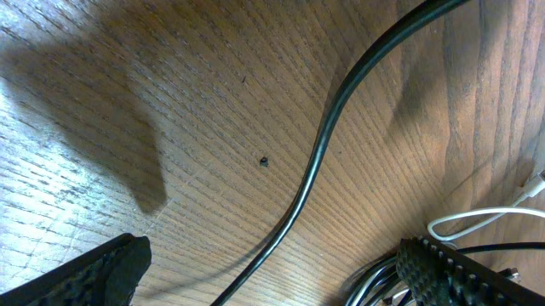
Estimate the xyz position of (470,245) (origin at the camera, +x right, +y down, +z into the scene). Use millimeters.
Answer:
(185, 87, 259)

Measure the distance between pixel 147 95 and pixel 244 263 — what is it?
10.2cm

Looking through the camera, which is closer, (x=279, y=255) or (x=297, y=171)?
(x=297, y=171)

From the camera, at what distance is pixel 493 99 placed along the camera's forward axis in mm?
137

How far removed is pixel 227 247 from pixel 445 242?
195 mm

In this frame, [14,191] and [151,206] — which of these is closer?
[14,191]

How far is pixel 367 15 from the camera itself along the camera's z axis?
8.8 centimetres

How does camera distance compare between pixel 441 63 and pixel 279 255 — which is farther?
pixel 279 255

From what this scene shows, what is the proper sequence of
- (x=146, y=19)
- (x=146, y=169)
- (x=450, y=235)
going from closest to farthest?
(x=146, y=19), (x=146, y=169), (x=450, y=235)

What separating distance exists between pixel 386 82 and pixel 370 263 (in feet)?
0.480

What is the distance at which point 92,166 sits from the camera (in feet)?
0.282

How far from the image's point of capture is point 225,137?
0.315ft

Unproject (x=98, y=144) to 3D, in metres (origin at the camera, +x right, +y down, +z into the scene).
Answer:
(-0.053, -0.003, 0.082)

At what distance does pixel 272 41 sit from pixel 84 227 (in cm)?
9.2

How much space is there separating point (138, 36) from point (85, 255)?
2.38 inches

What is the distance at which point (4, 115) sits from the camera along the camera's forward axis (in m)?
0.070

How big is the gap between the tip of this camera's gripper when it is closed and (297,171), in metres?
0.037

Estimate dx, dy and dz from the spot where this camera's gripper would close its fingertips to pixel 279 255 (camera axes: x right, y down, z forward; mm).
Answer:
(4, 23, 58)

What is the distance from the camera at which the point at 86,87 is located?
0.073 metres

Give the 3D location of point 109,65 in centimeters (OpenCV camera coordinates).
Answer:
(-4.3, -2.3, 7.1)

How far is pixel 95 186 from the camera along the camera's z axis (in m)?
0.090

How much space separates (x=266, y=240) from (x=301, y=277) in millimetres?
56

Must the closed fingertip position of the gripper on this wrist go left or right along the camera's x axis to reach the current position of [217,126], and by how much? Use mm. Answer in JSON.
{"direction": "left", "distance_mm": 18}

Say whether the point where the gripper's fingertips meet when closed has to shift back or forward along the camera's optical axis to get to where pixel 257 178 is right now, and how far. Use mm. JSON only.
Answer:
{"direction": "forward", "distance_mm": 18}

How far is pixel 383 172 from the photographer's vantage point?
141mm

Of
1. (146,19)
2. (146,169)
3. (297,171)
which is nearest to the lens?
(146,19)

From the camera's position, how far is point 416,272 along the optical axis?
0.089 metres
